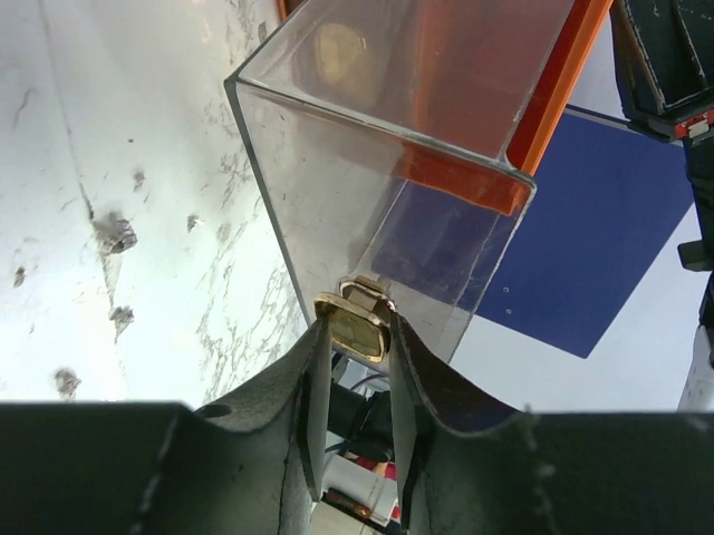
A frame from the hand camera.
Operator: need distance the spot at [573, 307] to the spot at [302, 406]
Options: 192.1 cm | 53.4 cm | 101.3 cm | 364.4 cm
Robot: 53.4 cm
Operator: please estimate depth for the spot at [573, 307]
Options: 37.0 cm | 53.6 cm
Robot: 53.6 cm
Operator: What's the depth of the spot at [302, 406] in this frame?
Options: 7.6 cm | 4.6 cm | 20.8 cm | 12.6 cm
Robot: 7.6 cm
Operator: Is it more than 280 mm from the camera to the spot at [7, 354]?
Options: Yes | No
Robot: No
